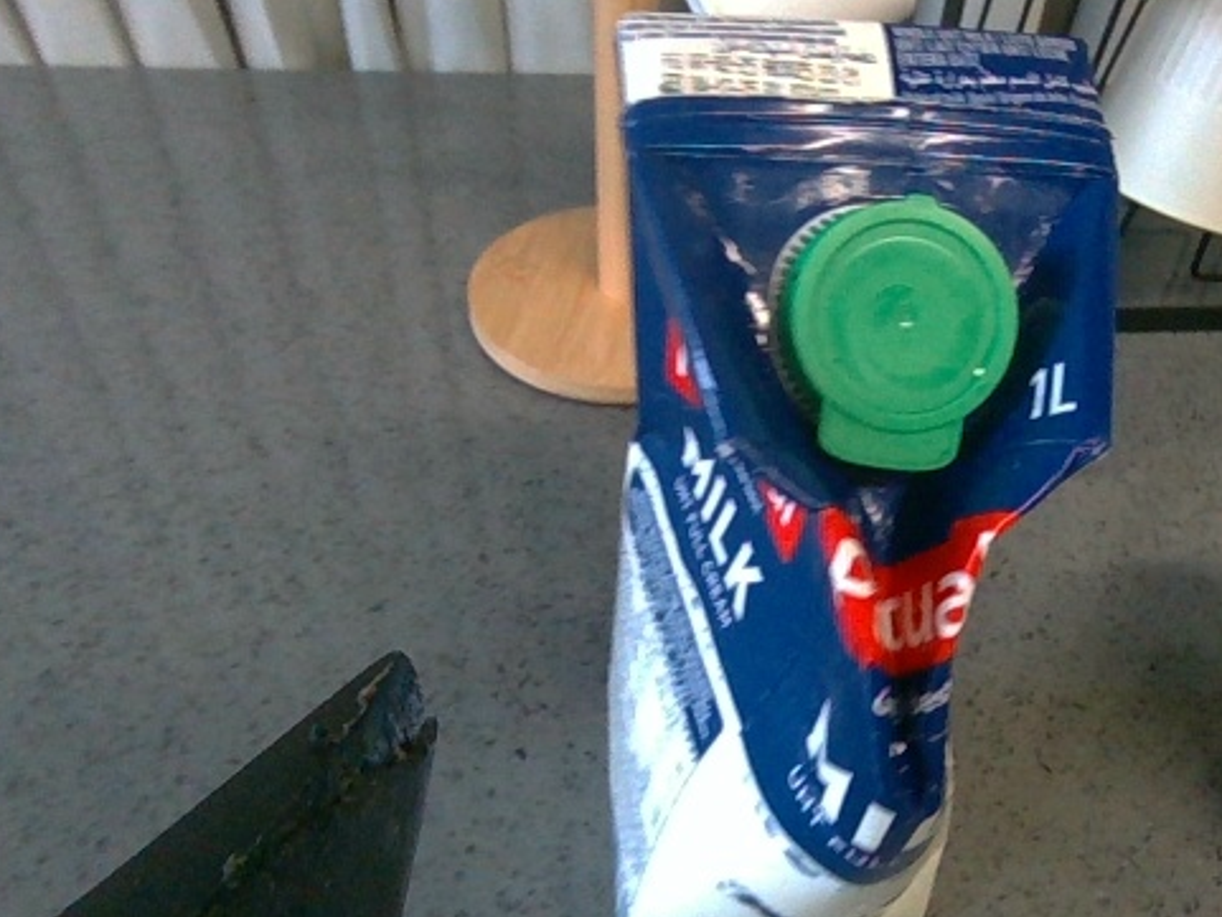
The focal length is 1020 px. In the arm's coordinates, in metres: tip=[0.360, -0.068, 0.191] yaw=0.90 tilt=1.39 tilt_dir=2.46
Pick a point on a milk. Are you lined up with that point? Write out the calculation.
Milk: at (842, 516)
Where the gripper would land if it went straight down: below the picture
Error right in the picture ~ 0.003 m
Error up in the picture ~ 0.023 m
Picture right, in the arm's axes = (cos(yaw), sin(yaw)) = (cos(0.90), sin(0.90)) = (0.622, 0.783)
Picture up, in the arm's axes = (-sin(yaw), cos(yaw)) = (-0.783, 0.622)
Move = error right * picture right + error up * picture up = 0.003 * (0.622, 0.783) + 0.023 * (-0.783, 0.622) = (-0.016, 0.017) m
New position = tip + move = (0.360, -0.068) + (-0.016, 0.017) = (0.344, -0.051) m
Distance to move = sqrt((-0.016)**2 + 0.017**2) = 0.023 m
Lined up (within 0.02 m)? 0.023 >= 0.02, so no
